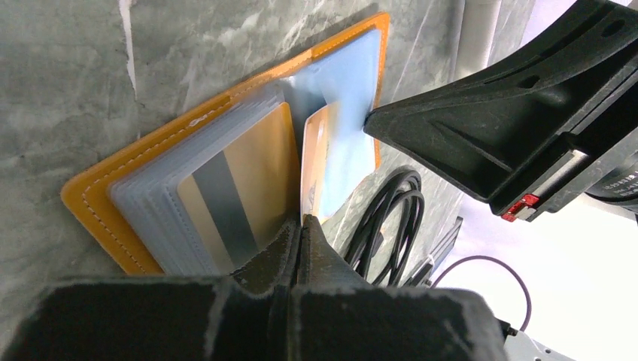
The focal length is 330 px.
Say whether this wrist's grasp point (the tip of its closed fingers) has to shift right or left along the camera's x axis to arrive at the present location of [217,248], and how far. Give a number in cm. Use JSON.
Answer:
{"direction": "left", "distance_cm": 2.8}

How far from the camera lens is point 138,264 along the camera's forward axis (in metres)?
0.107

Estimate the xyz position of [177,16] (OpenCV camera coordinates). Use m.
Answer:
(-0.041, -0.048, 0.093)

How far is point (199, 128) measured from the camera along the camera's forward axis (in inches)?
4.27

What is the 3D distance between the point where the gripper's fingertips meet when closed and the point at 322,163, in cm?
3.1

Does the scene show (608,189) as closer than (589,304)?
Yes

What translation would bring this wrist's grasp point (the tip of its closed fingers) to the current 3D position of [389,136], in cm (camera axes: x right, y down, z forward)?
(4.7, -4.4, 3.6)

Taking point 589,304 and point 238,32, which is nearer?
point 238,32

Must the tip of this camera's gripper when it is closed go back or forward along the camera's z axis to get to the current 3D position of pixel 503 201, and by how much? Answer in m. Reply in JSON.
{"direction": "forward", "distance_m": 0.023}

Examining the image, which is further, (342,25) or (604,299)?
(604,299)

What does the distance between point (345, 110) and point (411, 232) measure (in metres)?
0.227

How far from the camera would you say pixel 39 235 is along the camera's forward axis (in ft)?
0.282

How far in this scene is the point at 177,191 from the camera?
0.299 ft

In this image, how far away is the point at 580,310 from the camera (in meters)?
0.605

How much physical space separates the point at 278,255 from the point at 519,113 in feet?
0.458

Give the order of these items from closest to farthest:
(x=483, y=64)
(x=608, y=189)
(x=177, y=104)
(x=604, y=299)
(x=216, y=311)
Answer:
(x=216, y=311) < (x=177, y=104) < (x=608, y=189) < (x=483, y=64) < (x=604, y=299)

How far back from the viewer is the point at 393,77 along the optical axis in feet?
0.697

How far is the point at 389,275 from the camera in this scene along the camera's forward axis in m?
0.368

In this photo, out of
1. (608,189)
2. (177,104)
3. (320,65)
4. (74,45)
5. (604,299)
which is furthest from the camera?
(604,299)

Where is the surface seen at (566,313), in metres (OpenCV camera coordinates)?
(0.481, 0.253, 0.620)

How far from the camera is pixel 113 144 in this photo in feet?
0.303

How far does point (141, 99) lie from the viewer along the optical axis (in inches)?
3.71

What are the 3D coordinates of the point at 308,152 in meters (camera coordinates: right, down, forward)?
(-0.004, -0.013, 0.144)

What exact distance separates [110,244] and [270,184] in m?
0.057

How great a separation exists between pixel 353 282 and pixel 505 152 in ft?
0.447

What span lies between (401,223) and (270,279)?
0.286m

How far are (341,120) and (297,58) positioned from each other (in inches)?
1.74
